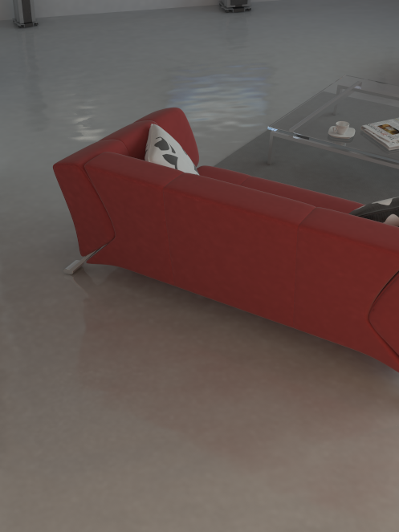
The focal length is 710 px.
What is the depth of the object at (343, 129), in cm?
429.5
